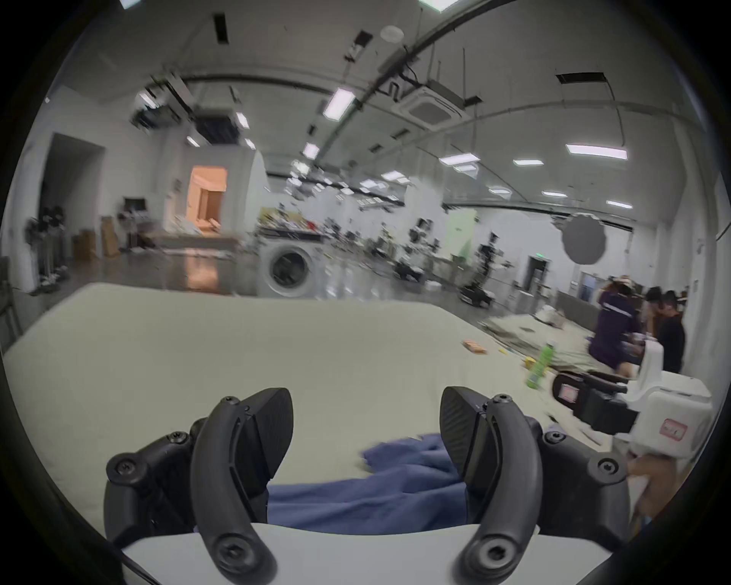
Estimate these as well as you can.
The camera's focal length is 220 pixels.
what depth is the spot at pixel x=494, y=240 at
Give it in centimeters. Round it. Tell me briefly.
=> In this image, the depth of the spot at pixel x=494, y=240 is roughly 402 centimeters.
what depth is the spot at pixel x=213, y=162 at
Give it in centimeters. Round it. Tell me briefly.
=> In this image, the depth of the spot at pixel x=213, y=162 is roughly 455 centimeters.
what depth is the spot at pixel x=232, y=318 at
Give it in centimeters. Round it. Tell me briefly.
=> In this image, the depth of the spot at pixel x=232, y=318 is roughly 65 centimeters.
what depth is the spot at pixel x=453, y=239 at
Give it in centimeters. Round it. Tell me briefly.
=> In this image, the depth of the spot at pixel x=453, y=239 is roughly 544 centimeters.
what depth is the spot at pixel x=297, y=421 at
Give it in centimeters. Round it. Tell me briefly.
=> In this image, the depth of the spot at pixel x=297, y=421 is roughly 34 centimeters.
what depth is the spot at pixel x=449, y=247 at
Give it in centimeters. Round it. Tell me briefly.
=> In this image, the depth of the spot at pixel x=449, y=247 is roughly 556 centimeters.
